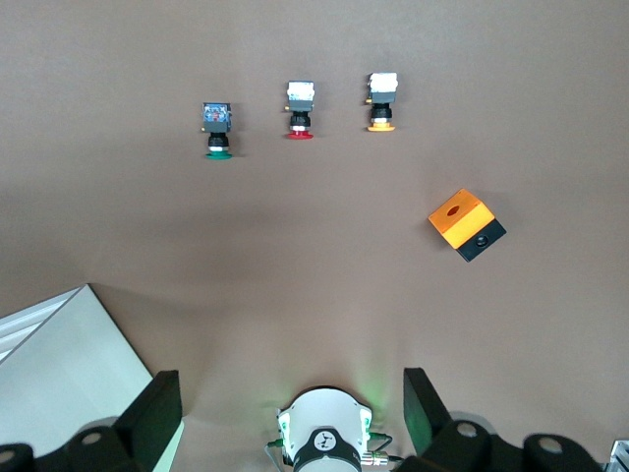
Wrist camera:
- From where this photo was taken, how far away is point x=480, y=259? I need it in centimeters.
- 64.6 cm
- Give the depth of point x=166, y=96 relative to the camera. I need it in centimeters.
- 54.0 cm
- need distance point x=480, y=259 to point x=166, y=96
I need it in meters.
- 0.557 m
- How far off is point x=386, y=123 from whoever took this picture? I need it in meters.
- 0.530 m
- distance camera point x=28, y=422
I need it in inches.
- 18.1 in
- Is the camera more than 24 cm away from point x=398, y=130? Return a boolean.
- True
